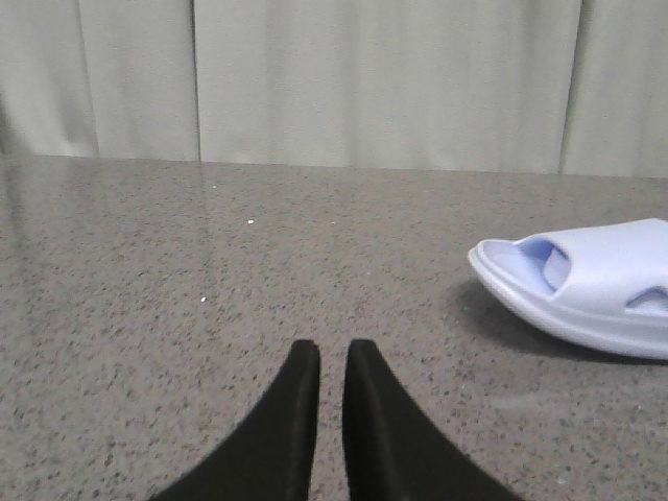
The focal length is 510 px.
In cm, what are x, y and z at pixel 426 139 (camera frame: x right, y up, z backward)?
(11.0, 10.9, -61.7)

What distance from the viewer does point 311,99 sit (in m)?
0.595

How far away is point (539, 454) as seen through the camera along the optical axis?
218 millimetres

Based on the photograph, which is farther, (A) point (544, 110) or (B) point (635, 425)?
(A) point (544, 110)

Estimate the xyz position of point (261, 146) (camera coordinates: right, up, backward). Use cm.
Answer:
(-8.8, 10.0, -61.5)

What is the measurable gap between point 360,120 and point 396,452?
1.838 feet

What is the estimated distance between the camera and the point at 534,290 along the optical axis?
10.49 inches

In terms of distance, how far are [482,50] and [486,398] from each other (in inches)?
17.46

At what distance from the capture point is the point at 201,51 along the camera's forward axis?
57.4 cm

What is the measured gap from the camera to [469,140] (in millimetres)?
616

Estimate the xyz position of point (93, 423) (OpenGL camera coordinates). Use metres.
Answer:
(-0.104, -0.084, -0.225)

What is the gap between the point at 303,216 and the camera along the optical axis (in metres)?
0.468

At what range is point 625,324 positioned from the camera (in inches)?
10.34

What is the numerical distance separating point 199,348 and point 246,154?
0.375 meters

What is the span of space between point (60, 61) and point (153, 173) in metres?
0.164

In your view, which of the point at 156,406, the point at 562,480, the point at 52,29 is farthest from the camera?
the point at 52,29

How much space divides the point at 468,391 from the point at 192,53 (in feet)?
1.571

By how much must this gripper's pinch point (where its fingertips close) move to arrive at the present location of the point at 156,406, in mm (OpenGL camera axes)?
(-81, -47, -119)

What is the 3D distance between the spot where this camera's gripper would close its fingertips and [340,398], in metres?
0.136

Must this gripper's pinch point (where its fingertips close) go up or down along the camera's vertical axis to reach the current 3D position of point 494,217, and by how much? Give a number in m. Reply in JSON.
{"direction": "up", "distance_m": 0.045}

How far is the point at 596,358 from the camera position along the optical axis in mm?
281

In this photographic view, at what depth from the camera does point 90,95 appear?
0.592m

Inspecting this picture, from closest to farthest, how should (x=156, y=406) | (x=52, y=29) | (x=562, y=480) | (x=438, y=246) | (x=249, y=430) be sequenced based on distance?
(x=249, y=430)
(x=562, y=480)
(x=156, y=406)
(x=438, y=246)
(x=52, y=29)

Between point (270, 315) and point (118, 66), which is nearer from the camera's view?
point (270, 315)

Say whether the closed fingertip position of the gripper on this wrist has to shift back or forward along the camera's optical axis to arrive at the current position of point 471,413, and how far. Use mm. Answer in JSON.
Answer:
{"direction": "forward", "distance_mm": 122}

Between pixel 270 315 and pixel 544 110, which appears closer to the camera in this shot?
pixel 270 315

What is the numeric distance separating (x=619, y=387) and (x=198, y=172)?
0.460m
